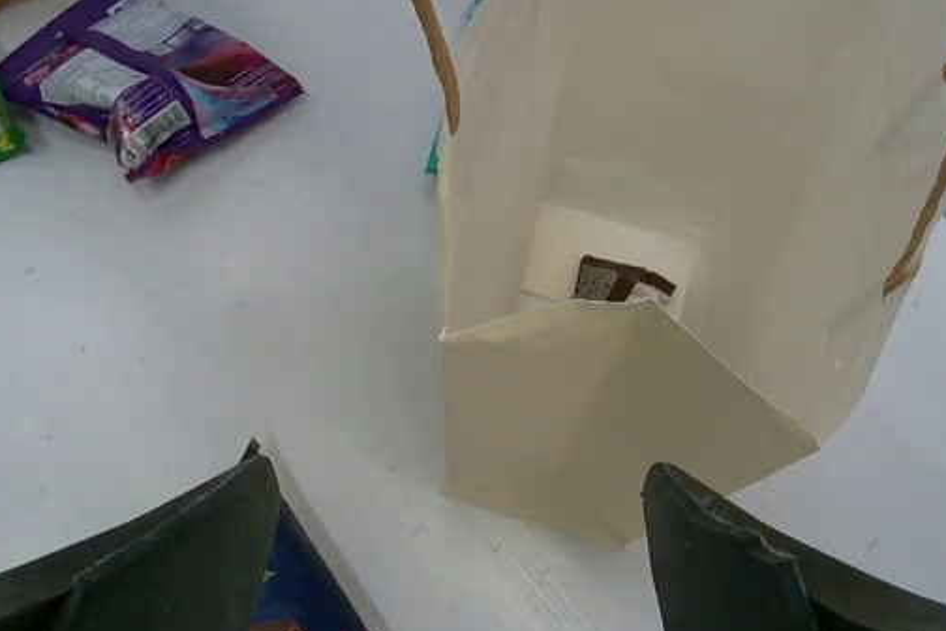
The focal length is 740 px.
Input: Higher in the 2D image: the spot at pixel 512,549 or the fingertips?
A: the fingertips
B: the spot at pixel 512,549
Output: A
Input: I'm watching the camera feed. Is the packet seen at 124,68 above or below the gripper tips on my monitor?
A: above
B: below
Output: A
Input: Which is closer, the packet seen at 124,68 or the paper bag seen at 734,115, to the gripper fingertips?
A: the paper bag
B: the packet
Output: A
